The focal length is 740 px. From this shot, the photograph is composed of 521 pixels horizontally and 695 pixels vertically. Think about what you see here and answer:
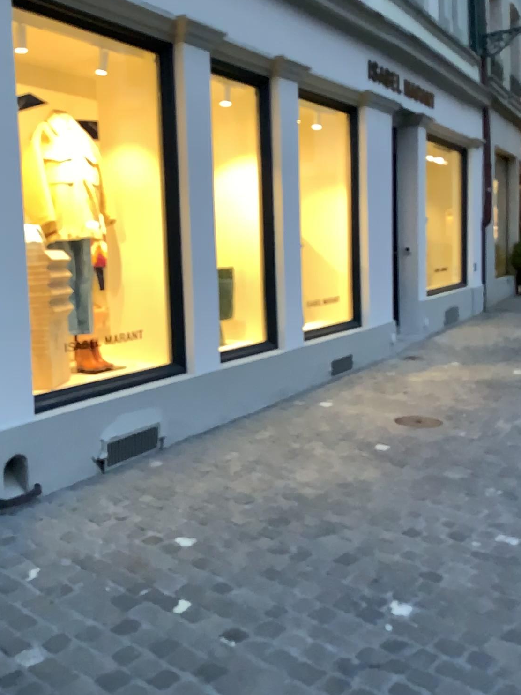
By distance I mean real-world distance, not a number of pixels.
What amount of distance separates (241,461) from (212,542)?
44.8 inches

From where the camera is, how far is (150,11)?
4390 mm

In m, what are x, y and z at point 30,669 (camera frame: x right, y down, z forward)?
(-0.72, 1.00, 2.32)

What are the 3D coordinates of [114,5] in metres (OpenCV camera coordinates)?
(-0.84, -1.97, 4.14)

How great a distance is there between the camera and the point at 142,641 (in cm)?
247

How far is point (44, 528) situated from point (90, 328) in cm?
181

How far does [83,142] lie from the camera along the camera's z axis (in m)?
4.77

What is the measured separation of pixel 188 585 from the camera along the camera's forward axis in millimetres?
2851

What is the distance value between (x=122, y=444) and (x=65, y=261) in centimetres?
122

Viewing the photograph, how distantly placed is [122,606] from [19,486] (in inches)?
50.4

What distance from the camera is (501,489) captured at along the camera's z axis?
3.82m

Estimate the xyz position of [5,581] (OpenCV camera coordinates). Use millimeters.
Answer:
(-990, 910, 2870)

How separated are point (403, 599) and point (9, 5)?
334 centimetres

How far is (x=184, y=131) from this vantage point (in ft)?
15.9

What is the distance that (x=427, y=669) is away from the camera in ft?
7.63

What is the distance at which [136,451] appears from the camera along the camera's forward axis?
450 centimetres

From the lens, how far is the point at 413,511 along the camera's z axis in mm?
3559

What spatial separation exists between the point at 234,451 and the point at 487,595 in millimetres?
2073
